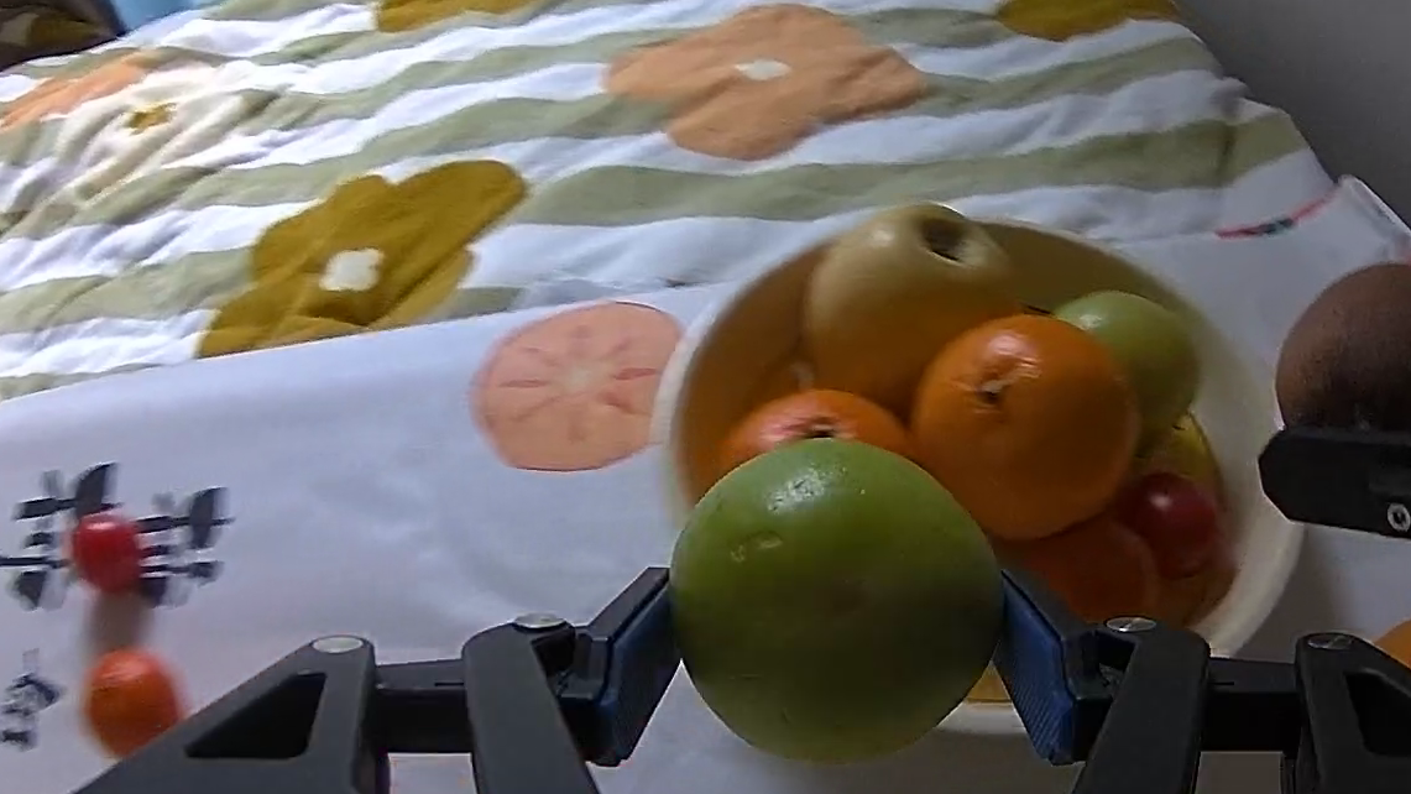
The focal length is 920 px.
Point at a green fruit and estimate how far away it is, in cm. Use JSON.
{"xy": [836, 594], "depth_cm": 11.9}
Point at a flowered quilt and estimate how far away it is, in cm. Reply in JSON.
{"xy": [554, 109], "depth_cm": 79.0}
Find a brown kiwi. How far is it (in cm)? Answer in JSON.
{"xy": [1393, 349], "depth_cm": 15.0}
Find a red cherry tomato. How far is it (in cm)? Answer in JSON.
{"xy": [108, 549], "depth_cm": 24.4}
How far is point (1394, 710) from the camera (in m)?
0.082
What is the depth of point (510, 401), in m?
0.323
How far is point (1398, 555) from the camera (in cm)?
27.8
